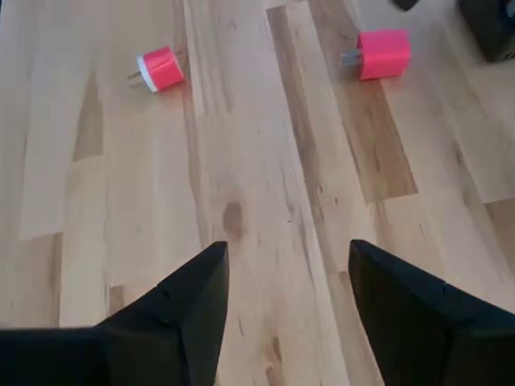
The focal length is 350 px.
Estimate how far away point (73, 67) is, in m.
0.377
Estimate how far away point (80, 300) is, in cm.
28.9
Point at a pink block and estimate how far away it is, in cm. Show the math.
Pixel: (383, 44)
Edges: (362, 55), (410, 52)
Span in pixels = sqrt((410 - 362)^2 + (55 - 52)^2) = 48 px
True span: about 4.0 cm
Depth = focal length * true span / span in pixels = 350 * 4.0 / 48 = 29.2 cm
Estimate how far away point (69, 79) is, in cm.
37.2
